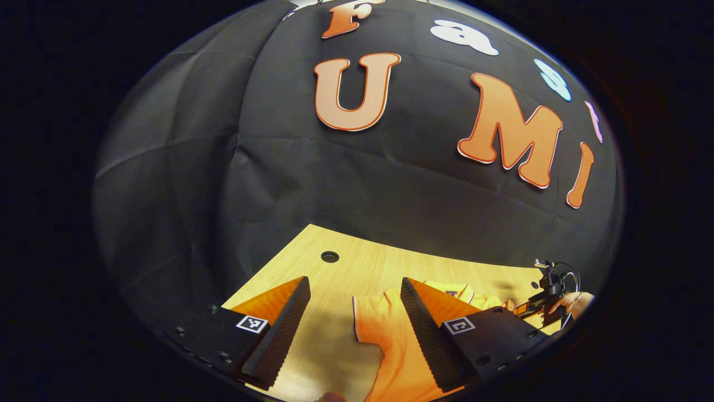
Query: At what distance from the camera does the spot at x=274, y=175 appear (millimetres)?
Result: 596 millimetres
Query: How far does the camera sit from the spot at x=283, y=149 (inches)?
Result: 22.1 inches
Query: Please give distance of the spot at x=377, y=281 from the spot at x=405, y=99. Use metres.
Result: 0.576 metres
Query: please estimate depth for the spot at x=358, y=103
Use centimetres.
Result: 45.7 centimetres
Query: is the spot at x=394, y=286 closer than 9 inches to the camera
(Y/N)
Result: N
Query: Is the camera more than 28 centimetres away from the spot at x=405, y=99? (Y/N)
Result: Y
